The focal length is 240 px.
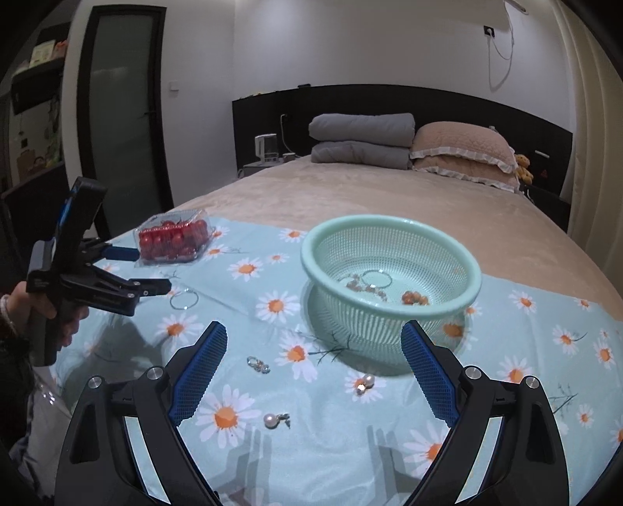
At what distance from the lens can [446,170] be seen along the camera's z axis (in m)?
1.148

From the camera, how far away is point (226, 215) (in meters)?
0.607

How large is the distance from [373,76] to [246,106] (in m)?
1.213

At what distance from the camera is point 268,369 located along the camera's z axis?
21.5cm

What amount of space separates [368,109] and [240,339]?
178.4 cm

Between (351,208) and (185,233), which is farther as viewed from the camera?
(351,208)

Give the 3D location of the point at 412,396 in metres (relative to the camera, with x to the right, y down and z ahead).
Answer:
(0.094, 0.127, 0.181)

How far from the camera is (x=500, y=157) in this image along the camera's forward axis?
92.4cm

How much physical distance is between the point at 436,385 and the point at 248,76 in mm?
2563

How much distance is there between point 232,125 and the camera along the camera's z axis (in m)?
2.047

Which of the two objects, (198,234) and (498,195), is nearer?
(198,234)

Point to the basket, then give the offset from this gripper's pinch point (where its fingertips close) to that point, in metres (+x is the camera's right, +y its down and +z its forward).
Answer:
(389,272), offset (0.119, -0.016, 0.222)

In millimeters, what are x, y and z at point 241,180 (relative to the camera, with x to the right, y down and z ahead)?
(-309, -355, 1013)

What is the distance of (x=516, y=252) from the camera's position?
0.382 meters

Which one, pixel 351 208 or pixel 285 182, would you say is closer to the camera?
pixel 351 208

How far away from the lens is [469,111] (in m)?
1.150

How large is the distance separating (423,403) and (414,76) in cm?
192.7

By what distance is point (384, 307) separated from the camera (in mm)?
178
